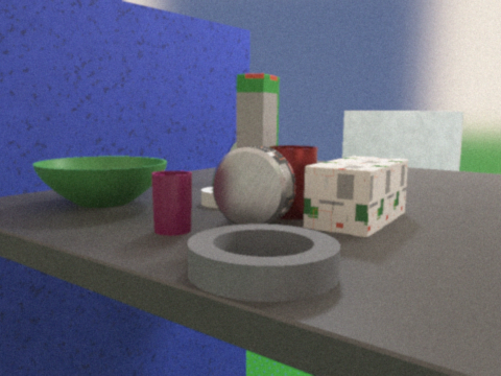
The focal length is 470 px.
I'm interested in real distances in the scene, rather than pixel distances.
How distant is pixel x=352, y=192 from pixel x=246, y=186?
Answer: 0.105 meters
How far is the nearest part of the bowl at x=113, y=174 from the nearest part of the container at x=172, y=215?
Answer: 0.080 meters
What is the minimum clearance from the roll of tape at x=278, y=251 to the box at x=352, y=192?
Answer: 0.087 meters
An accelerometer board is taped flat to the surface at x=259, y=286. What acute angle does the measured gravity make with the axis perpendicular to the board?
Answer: 90 deg
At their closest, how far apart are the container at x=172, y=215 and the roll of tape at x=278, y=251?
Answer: 0.074 meters
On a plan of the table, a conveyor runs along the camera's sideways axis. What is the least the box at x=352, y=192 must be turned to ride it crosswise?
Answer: 32 deg
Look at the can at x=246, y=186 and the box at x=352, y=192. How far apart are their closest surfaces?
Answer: 0.009 meters
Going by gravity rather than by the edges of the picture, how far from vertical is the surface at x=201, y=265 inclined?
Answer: 0 deg
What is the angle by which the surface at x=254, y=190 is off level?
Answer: 90 deg
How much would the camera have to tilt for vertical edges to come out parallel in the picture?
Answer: 9 deg
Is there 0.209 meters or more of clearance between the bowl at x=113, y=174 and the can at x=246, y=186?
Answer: no
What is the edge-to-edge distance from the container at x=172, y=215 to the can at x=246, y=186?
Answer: 0.028 meters
